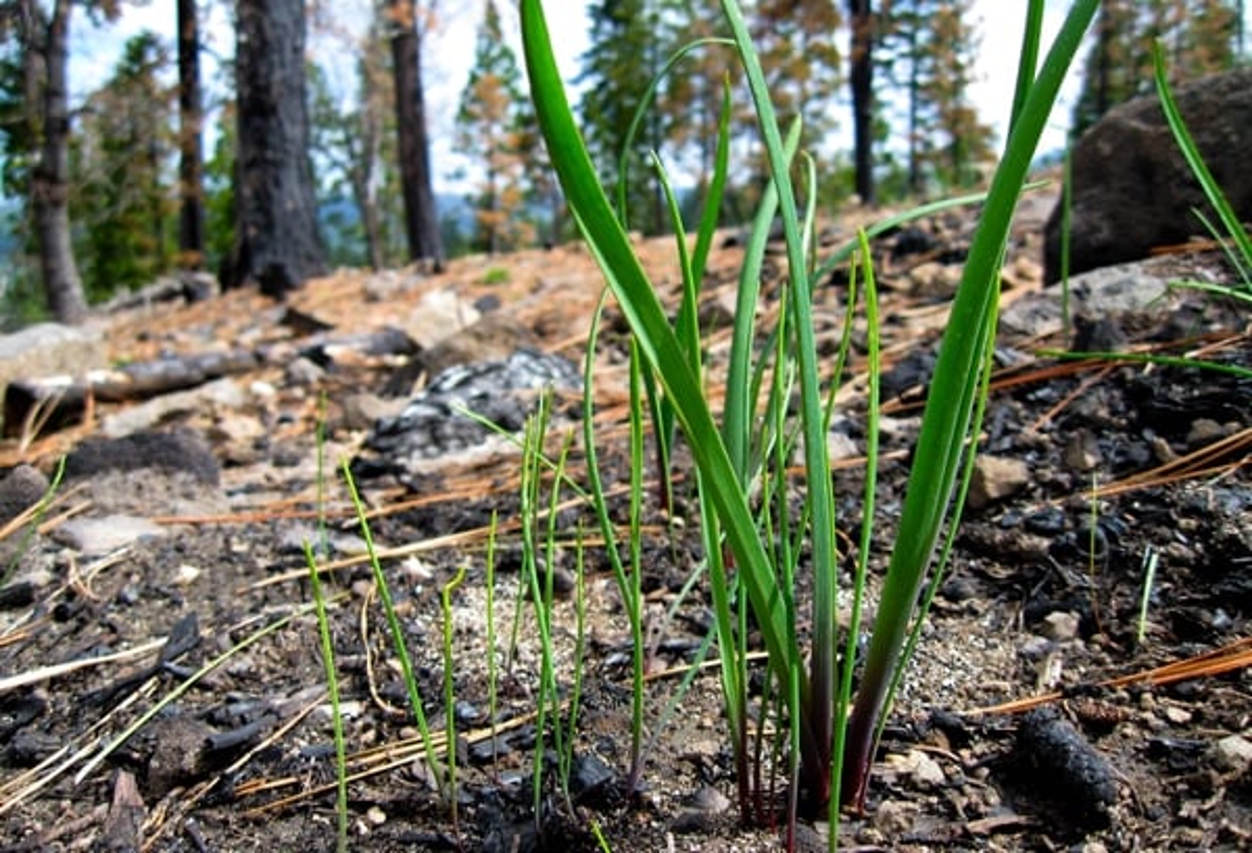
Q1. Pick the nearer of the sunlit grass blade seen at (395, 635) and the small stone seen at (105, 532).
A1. The sunlit grass blade.

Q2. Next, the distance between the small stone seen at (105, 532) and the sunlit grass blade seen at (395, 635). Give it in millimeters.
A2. 308 mm.

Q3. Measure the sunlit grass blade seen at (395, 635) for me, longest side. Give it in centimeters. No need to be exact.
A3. 10 cm.

